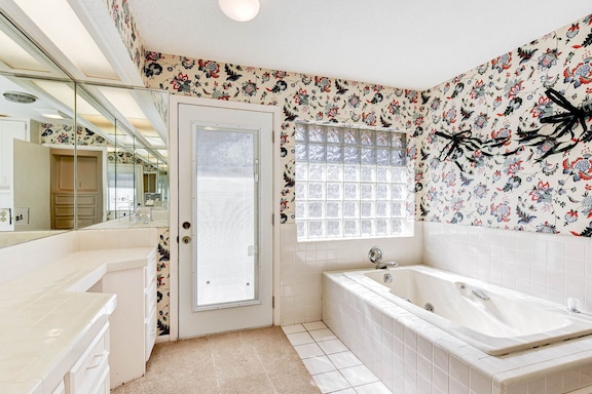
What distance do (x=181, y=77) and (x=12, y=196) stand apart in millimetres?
1500

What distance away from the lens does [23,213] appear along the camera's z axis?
5.11ft

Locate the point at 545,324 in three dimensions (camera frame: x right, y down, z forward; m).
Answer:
(1.58, 0.81, 1.85)

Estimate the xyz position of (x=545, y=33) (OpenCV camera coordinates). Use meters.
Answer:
(1.72, -1.13, 2.08)

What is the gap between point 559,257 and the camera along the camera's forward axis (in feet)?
6.51

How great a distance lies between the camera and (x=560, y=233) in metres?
1.99

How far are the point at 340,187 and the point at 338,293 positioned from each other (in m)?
1.08

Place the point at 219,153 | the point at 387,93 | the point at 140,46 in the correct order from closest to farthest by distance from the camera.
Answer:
the point at 140,46, the point at 219,153, the point at 387,93

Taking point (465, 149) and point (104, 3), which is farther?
point (465, 149)

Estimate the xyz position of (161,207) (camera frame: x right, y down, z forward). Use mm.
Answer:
(-1093, 91, 2509)

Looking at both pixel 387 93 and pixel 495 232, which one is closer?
pixel 495 232

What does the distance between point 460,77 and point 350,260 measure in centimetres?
199

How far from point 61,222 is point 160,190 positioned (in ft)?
2.30

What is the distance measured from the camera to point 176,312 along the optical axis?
2513 mm

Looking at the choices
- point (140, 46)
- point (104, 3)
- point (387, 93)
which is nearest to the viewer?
point (104, 3)

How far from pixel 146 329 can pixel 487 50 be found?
323 cm

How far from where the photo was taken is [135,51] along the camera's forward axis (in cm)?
203

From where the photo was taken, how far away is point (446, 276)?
2.69 m

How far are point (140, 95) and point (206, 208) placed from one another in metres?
1.03

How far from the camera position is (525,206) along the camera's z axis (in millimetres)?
2223

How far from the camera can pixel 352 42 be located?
2.25m

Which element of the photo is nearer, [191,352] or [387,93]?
[191,352]

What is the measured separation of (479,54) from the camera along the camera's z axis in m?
2.41
